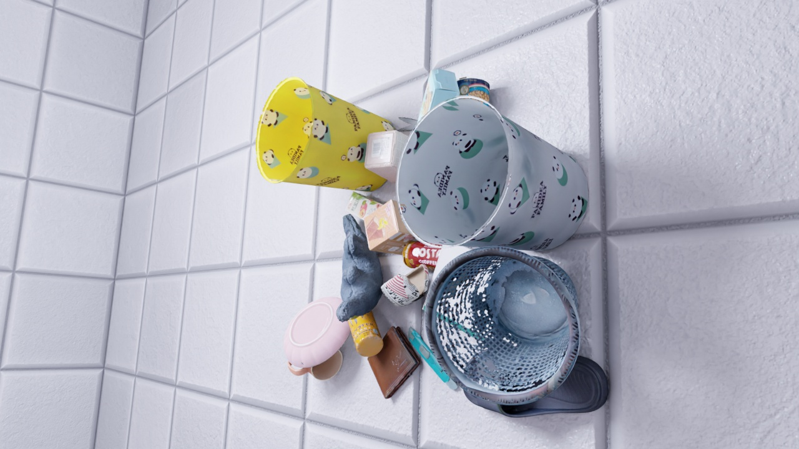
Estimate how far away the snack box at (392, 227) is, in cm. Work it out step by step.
Opposite edges: (377, 207), (400, 253)
Actual size ≈ 10.9 cm
Size in pixels = sqrt((400 - 377)^2 + (253 - 207)^2) = 51 px
Focal length ≈ 570 px
Depth = focal length * actual size / size in pixels = 570 * 10.9 / 51 = 121.8 cm
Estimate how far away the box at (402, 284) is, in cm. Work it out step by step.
Opposite edges: (384, 295), (429, 271)
Actual size ≈ 10.4 cm
Size in pixels = sqrt((429 - 384)^2 + (295 - 271)^2) = 51 px
Depth = focal length * actual size / size in pixels = 570 * 10.4 / 51 = 116.2 cm
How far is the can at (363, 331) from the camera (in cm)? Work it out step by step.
Opposite edges: (359, 316), (373, 356)
Actual size ≈ 9.4 cm
Size in pixels = sqrt((373 - 359)^2 + (356 - 316)^2) = 42 px
Depth = focal length * actual size / size in pixels = 570 * 9.4 / 42 = 127.6 cm
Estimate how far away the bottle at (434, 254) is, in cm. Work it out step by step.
Opposite edges: (406, 244), (467, 251)
Actual size ≈ 12.1 cm
Size in pixels = sqrt((467 - 406)^2 + (251 - 244)^2) = 61 px
Depth = focal length * actual size / size in pixels = 570 * 12.1 / 61 = 113.1 cm
